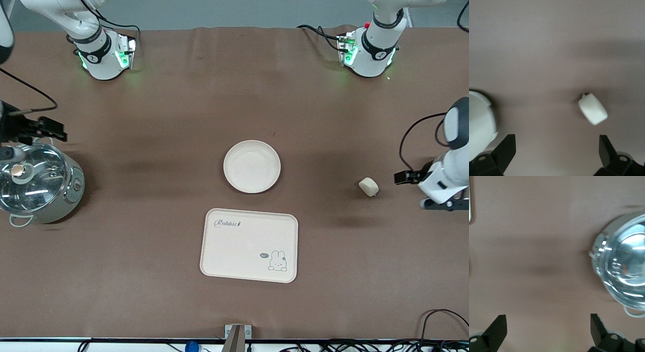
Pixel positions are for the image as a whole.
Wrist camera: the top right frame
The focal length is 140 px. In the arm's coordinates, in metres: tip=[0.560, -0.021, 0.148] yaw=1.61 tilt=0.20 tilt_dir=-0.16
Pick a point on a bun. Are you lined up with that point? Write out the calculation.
Bun: pixel (593, 108)
Where the gripper would land: (564, 98)
Error right in the picture ≈ 0.058 m
Error up in the picture ≈ -0.010 m
Picture right, in the arm's axes = (cos(yaw), sin(yaw)) = (cos(1.61), sin(1.61)) = (-0.039, 0.999)
Picture up, in the arm's axes = (-sin(yaw), cos(yaw)) = (-0.999, -0.039)
Move = error right × picture right + error up × picture up = 0.058 × (-0.039, 0.999) + (-0.010) × (-0.999, -0.039) = (0.008, 0.058) m
New position = tip + move = (0.560, -0.021) + (0.008, 0.058) = (0.568, 0.037) m
Distance to move = √(0.008² + 0.058²) = 0.059 m
Lined up (within 0.02 m)? 0.059 ≥ 0.02, so no
